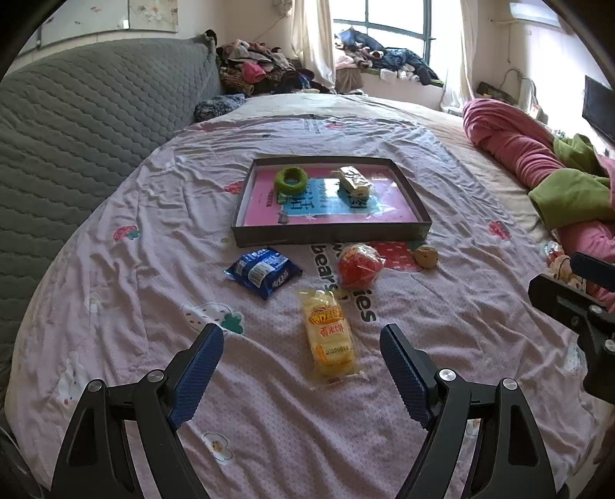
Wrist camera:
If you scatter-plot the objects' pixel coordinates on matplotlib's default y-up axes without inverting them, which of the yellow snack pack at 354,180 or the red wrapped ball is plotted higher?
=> the red wrapped ball
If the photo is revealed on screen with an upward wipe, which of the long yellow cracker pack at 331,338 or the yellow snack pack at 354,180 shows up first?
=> the long yellow cracker pack
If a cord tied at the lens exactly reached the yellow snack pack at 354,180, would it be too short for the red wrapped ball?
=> no
